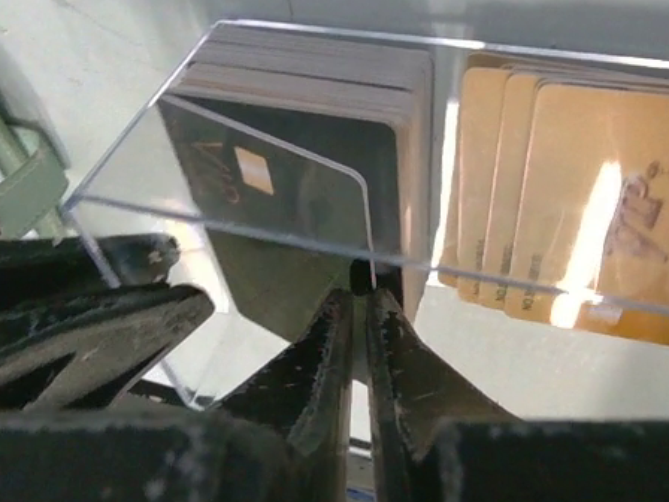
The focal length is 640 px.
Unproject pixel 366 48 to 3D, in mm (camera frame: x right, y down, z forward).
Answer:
(7, -46, 143)

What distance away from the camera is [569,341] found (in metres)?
0.215

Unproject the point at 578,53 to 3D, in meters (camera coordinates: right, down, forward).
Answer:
(0.052, -0.042, 0.133)

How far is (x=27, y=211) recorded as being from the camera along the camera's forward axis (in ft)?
0.703

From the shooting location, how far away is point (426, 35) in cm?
14.1

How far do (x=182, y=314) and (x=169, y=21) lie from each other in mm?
73

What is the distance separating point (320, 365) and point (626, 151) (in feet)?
0.276

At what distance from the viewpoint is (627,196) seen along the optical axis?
0.143 meters

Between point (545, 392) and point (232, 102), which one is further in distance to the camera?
point (545, 392)

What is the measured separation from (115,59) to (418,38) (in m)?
0.087

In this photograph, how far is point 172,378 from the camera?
349 millimetres

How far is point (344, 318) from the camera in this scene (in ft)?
0.405

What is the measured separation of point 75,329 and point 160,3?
82 mm

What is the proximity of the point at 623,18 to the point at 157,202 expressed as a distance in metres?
0.099

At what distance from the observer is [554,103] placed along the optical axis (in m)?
0.132

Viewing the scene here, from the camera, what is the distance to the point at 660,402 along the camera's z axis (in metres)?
0.227

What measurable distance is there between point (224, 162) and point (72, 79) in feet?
0.282

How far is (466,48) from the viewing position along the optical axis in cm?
14.0

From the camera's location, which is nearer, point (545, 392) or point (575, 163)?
point (575, 163)

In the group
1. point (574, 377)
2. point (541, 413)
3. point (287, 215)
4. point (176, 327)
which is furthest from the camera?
point (541, 413)

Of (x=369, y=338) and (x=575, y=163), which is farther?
(x=575, y=163)

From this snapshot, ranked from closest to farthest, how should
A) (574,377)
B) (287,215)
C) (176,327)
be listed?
1. (287,215)
2. (176,327)
3. (574,377)

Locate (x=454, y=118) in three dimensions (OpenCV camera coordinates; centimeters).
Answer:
(2.9, -3.2, 15.4)
